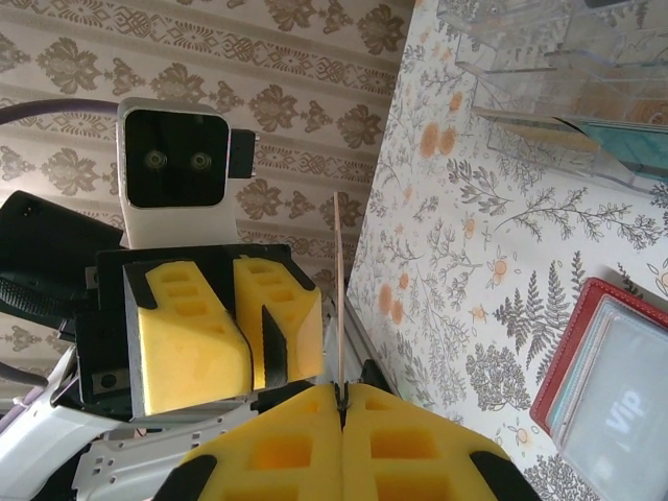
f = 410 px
The camera is separated from the card holder at (562, 374) by 245 millimeters.
Taking depth into account, the spot at pixel (378, 71) and the card holder at (562, 374) are 517 millimeters apart.
The camera depth at the spot at pixel (460, 177) is 389 millimeters.
From the look of it, the spot at pixel (342, 215) is 695 millimeters from the camera.
The picture puts the spot at pixel (86, 79) at a depth of 536 millimeters.
The spot at pixel (145, 299) and the spot at pixel (571, 57) are 301 millimeters apart.
The distance from the camera to the spot at pixel (378, 71) is 620 millimeters.
